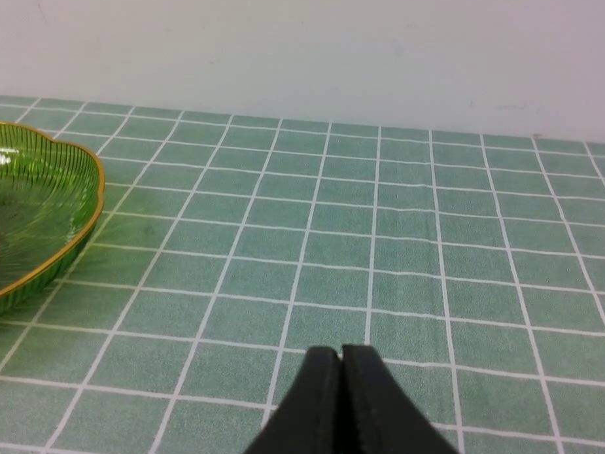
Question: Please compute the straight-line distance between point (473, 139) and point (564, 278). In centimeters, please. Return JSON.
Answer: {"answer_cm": 21.4}

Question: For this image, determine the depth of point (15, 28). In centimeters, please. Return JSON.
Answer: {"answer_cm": 57.5}

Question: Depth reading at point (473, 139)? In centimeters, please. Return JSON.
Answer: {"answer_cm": 57.8}

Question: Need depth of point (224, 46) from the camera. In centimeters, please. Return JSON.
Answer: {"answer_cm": 56.1}

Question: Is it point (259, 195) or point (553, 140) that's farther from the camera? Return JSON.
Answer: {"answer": "point (553, 140)"}

